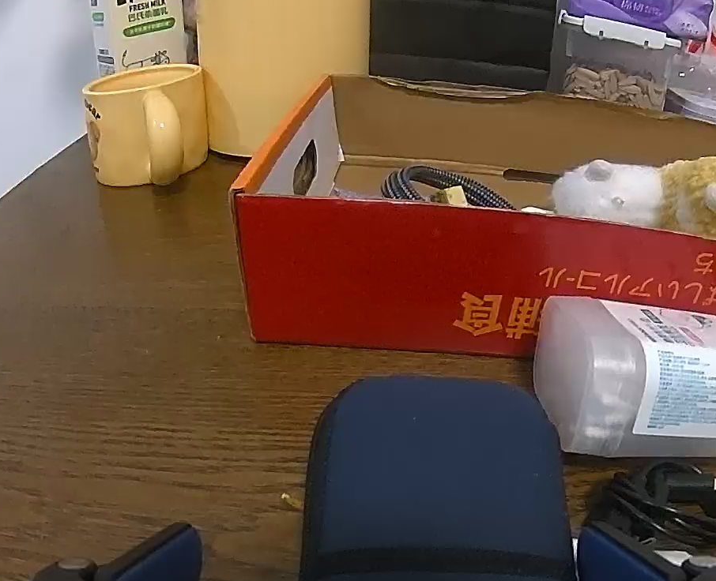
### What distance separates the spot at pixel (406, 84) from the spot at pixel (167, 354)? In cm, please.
It's about 25.9 cm.

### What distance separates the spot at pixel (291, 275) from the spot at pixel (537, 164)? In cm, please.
It's about 26.5 cm.

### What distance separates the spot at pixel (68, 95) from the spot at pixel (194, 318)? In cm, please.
It's about 59.8 cm.

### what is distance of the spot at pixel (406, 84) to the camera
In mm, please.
It's about 403 mm away.

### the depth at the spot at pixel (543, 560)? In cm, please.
The spot at pixel (543, 560) sits about 12.2 cm away.

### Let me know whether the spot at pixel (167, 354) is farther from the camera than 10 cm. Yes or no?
Yes

